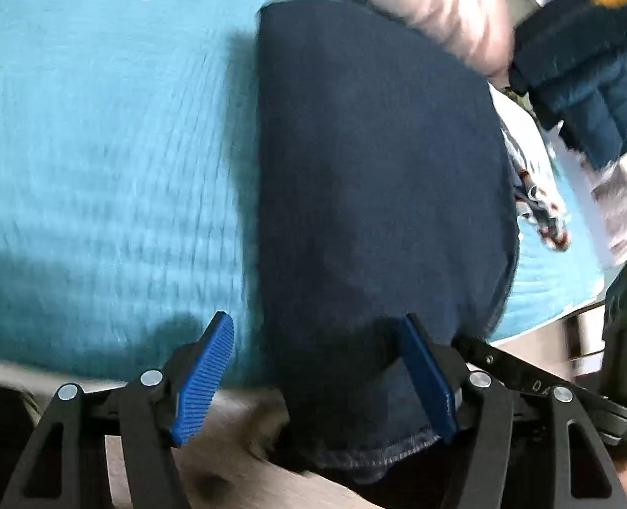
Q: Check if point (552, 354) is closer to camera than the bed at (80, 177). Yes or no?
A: No
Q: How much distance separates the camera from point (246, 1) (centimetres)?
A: 28.0 centimetres
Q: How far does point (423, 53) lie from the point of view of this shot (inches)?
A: 8.3 inches
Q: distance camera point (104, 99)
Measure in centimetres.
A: 16.2 centimetres
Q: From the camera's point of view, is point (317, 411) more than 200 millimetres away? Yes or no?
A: No
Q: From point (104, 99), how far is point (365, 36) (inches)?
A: 7.8 inches
